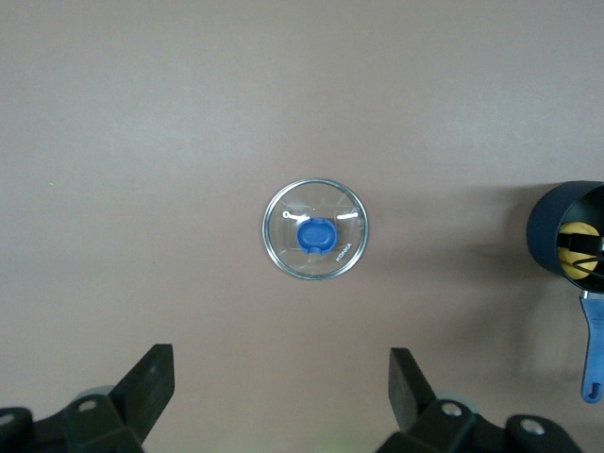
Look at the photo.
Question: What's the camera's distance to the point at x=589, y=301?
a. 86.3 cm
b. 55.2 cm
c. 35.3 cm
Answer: b

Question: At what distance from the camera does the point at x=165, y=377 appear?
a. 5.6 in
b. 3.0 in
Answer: a

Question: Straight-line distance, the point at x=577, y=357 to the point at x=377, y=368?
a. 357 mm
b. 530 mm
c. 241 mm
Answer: a

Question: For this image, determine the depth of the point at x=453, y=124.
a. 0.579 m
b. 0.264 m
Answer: a

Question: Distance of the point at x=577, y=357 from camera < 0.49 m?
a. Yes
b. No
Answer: b

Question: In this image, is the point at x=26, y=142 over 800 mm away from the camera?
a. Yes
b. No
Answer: b

